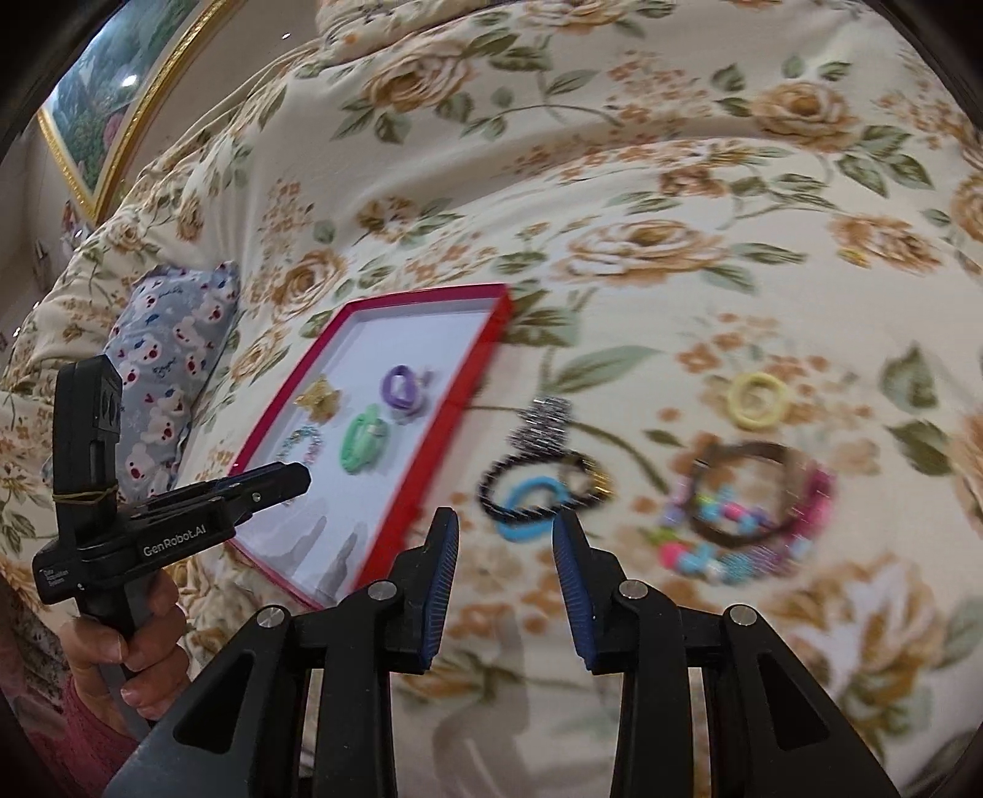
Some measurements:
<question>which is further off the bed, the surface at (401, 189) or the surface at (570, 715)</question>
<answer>the surface at (401, 189)</answer>
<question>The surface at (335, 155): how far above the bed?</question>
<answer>7.3 in</answer>
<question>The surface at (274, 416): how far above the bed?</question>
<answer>1.2 in</answer>
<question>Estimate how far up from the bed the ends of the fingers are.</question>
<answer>2.9 in</answer>
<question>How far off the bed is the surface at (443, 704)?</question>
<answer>1.3 in</answer>
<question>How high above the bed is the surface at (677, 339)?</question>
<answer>0.0 in</answer>
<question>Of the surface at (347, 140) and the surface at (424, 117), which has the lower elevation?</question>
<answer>the surface at (424, 117)</answer>
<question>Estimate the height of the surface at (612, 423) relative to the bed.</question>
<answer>0.0 in</answer>
